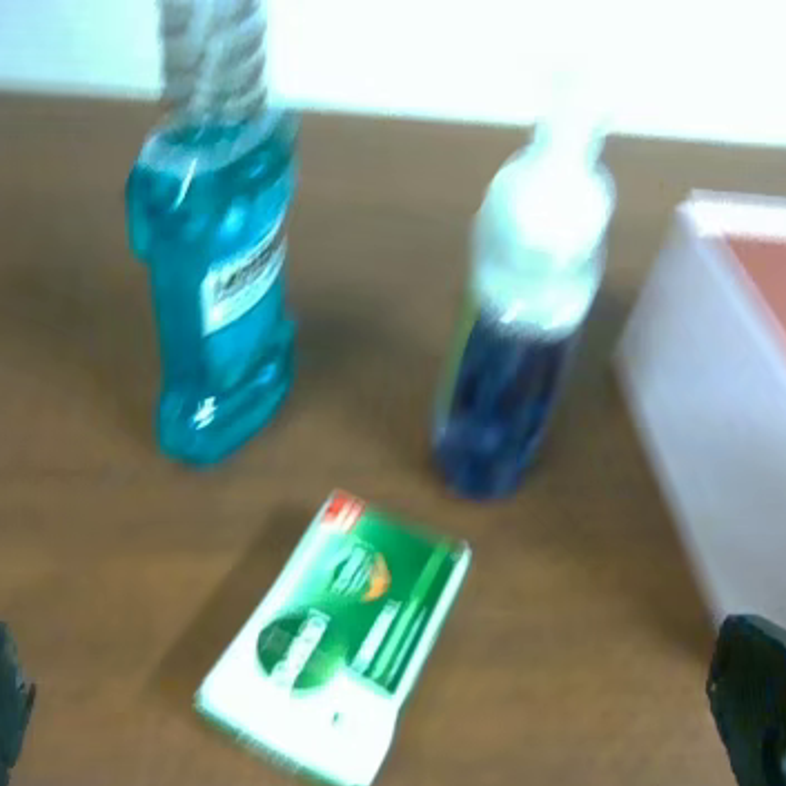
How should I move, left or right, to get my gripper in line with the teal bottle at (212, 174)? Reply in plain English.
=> Left, judging by the image.
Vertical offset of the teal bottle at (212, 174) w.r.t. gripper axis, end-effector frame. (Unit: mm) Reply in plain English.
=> I'd say 36 millimeters up.
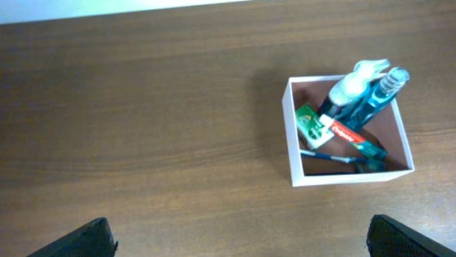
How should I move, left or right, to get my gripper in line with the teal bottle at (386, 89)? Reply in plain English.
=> Right, judging by the image.
